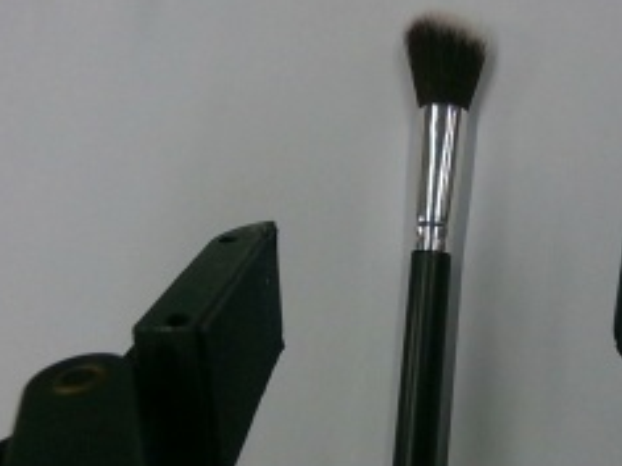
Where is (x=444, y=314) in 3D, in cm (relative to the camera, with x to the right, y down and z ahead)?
(3.9, 2.4, 16.4)

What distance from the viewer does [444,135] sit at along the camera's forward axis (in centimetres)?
17.9

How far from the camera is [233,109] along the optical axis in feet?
0.728

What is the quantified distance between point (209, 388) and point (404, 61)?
0.151 metres

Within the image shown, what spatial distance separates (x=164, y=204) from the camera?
226mm

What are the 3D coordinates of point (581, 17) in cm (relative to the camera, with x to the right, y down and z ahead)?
(8.6, -6.9, 17.0)

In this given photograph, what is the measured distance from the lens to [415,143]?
18.7cm

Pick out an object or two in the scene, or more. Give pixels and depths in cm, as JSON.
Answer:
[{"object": "brush", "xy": [430, 288], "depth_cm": 16.4}]

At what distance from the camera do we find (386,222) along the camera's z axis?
0.185m

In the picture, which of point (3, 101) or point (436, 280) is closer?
point (436, 280)

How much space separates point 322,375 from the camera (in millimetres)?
183

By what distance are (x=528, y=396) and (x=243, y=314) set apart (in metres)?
0.104

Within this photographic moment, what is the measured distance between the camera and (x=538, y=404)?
15.3 cm

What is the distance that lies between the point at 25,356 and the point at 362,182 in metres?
0.149

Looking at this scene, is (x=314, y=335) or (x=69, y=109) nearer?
(x=314, y=335)

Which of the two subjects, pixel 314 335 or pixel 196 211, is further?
pixel 196 211

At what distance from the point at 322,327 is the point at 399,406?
0.036 metres

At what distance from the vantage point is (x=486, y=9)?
0.185 metres
